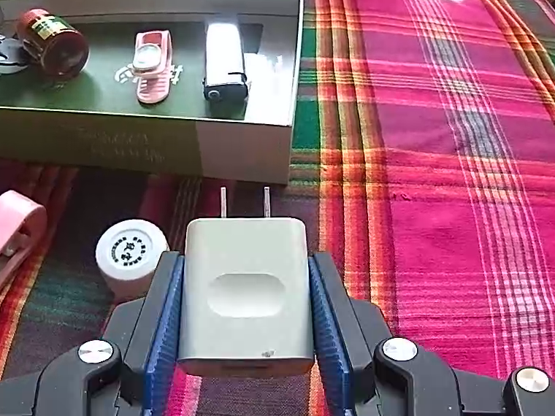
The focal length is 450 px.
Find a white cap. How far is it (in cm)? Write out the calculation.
Position in the image: (131, 252)
Edges: (101, 273), (167, 239)
Apparent size = √((167 − 101)² + (273 − 239)²) = 74 px
Physical size ≈ 2.7 cm
Distance from the camera = focal length × physical size ÷ apparent size = 450 × 2.7 ÷ 74 = 16.4 cm
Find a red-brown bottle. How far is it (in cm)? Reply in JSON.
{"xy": [50, 35], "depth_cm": 23.9}
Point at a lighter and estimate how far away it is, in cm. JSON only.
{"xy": [223, 60], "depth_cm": 24.3}
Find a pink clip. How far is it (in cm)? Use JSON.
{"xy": [150, 65], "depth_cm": 22.4}
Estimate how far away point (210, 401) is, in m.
0.13
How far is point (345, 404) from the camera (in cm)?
7.1
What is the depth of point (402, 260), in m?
0.17
